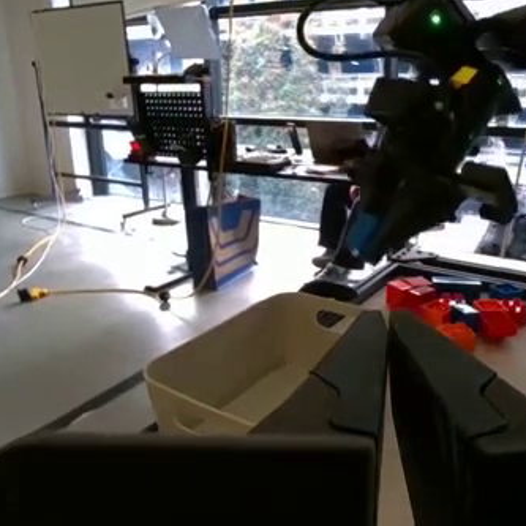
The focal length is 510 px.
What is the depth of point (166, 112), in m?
2.490
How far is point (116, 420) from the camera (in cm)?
179.6
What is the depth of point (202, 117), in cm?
237.3
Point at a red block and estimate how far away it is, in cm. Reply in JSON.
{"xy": [499, 327], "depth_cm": 59.5}
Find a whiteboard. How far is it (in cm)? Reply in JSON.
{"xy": [81, 49], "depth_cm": 359.7}
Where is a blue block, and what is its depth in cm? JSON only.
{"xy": [503, 291], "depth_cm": 68.4}
